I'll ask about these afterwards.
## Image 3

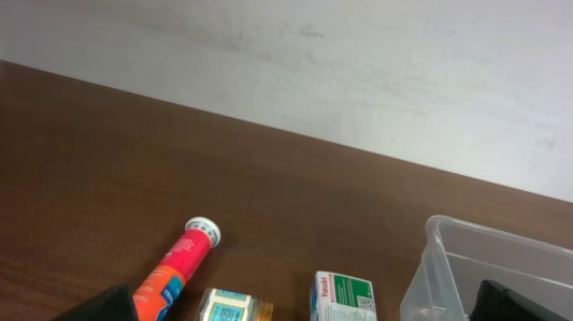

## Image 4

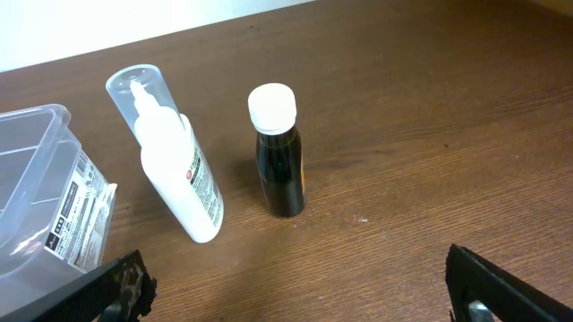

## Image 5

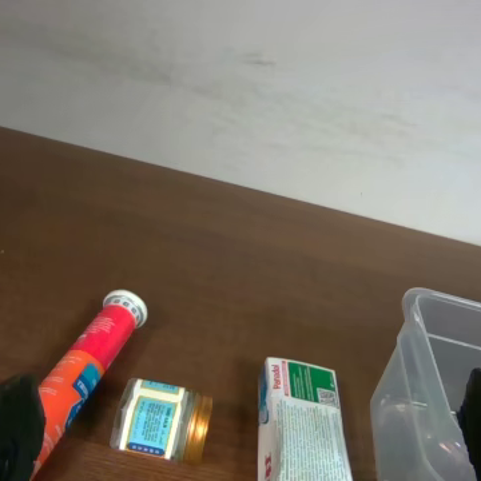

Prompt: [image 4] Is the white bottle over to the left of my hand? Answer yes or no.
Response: Yes.

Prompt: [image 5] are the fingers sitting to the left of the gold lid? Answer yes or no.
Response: No.

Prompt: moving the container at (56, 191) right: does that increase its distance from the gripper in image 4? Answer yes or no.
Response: No.

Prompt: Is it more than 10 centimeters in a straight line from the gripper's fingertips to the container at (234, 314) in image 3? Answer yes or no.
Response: Yes.

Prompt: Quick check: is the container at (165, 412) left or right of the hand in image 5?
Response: Left.

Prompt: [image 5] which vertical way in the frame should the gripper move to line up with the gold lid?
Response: Down.

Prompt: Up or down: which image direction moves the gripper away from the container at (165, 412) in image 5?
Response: Up.

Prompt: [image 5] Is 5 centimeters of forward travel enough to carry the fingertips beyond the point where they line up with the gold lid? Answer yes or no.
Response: No.

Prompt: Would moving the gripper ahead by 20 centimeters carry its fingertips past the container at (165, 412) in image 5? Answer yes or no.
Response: Yes.

